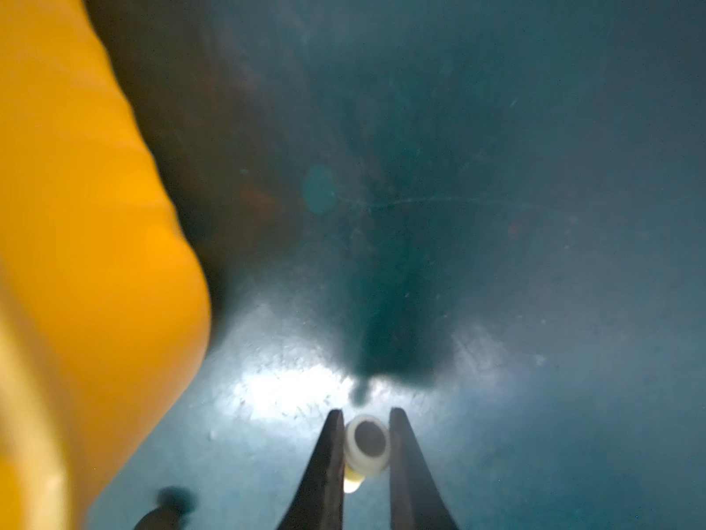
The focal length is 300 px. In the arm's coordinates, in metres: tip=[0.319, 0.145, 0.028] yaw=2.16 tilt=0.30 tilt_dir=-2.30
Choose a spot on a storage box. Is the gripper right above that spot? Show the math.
Storage box: at (66, 230)
Where the gripper would land: (358, 430)
Gap right in the picture ≈ -0.056 m
Gap up in the picture ≈ 0.062 m
Picture right, in the arm's axes = (cos(yaw), sin(yaw)) = (cos(2.16), sin(2.16)) = (-0.556, 0.831)
Picture up, in the arm's axes = (-sin(yaw), cos(yaw)) = (-0.831, -0.556)
Move = gap right × picture right + gap up × picture up = -0.056 × (-0.556, 0.831) + 0.062 × (-0.831, -0.556) = (-0.020, -0.081) m
Target = tip + move = (0.319, 0.145) + (-0.020, -0.081) = (0.299, 0.064) m
Length of the move = √((-0.020)² + (-0.081)²) = 0.083 m
Lined up (within 0.02 m)? 0.083 ≥ 0.02, so no
